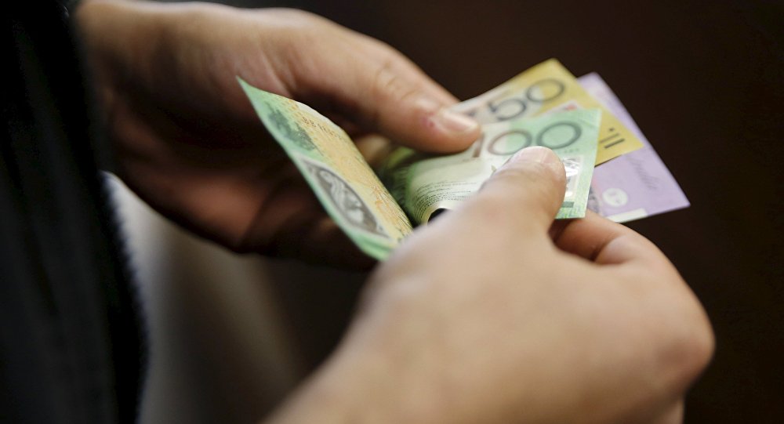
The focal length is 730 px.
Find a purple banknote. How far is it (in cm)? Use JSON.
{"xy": [629, 171], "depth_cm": 28.8}
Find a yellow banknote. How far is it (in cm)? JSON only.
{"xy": [546, 101], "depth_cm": 32.6}
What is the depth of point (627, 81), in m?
0.326
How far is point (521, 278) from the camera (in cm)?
18.5
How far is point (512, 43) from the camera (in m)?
0.355
